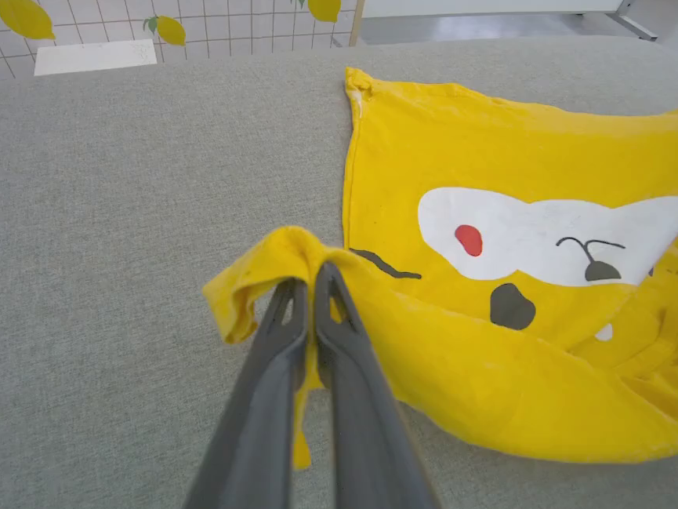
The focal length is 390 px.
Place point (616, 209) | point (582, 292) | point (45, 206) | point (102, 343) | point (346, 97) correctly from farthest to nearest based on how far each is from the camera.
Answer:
point (346, 97) > point (616, 209) > point (582, 292) > point (45, 206) > point (102, 343)

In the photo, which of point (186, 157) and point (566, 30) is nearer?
point (186, 157)

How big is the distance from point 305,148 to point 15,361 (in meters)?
0.231

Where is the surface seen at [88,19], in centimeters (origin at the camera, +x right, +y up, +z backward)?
(-44.3, 42.0, -61.6)

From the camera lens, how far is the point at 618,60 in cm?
53.4

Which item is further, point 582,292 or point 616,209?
point 616,209

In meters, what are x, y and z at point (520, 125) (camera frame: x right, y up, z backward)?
(0.160, 0.115, -0.351)

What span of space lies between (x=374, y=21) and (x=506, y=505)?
114.8cm

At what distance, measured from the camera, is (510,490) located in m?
0.204

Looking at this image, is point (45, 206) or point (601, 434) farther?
point (45, 206)

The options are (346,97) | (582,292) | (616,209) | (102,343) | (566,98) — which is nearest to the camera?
(102,343)

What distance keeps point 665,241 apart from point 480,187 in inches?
5.02

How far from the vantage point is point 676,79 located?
21.16 inches

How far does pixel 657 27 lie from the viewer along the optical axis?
5.549 ft

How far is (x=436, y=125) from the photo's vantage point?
0.332 m

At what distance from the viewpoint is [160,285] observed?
0.213 metres

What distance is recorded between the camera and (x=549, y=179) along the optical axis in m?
0.324

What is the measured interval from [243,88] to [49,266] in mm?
220

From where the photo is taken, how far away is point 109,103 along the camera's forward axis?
0.960ft

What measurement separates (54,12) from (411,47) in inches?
24.06

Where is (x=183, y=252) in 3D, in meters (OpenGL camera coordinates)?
(-0.095, 0.001, -0.227)

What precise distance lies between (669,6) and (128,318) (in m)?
2.649

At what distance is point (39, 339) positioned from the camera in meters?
0.184
